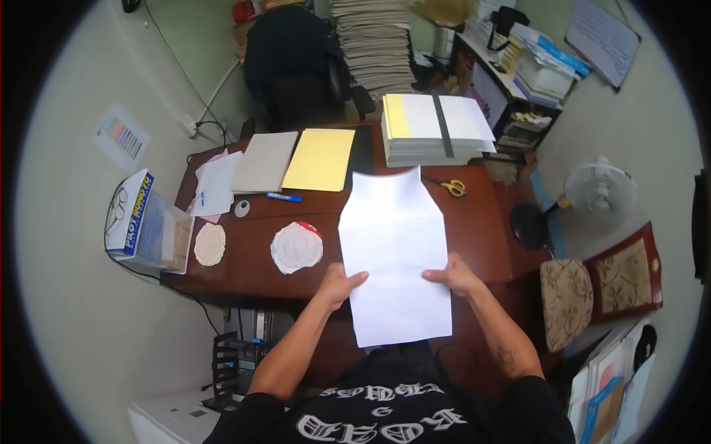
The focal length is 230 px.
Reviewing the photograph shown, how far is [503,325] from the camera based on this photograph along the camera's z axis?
0.327 m

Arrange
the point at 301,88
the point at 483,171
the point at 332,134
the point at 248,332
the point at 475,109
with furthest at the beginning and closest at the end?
the point at 301,88 > the point at 248,332 > the point at 332,134 > the point at 483,171 > the point at 475,109

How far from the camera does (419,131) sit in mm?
608

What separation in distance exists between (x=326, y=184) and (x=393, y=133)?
27.5 cm

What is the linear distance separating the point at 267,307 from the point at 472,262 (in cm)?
88.3

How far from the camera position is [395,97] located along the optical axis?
67.0 cm

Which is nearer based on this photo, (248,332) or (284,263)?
(284,263)

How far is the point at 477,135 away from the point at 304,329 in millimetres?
702

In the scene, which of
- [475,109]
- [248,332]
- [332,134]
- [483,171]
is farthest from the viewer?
[248,332]

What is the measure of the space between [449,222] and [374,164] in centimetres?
32.2

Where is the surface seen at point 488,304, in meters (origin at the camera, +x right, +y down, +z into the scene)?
(0.240, 0.150, 0.366)

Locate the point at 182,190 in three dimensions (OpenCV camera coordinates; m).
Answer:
(-0.853, -0.165, 0.817)

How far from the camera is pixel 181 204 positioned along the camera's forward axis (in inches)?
30.68

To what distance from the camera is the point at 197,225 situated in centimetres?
75.2

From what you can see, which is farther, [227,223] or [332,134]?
[332,134]

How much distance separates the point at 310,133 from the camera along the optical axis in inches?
33.31

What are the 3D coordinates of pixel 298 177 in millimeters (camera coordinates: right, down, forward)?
(-224, -171, 764)

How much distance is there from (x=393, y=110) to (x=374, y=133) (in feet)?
0.567

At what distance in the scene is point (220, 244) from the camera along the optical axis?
70.0 centimetres

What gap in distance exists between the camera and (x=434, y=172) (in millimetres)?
740

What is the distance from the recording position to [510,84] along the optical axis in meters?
1.012

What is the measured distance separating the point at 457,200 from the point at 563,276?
2.700 ft

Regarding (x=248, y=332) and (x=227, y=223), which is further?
(x=248, y=332)
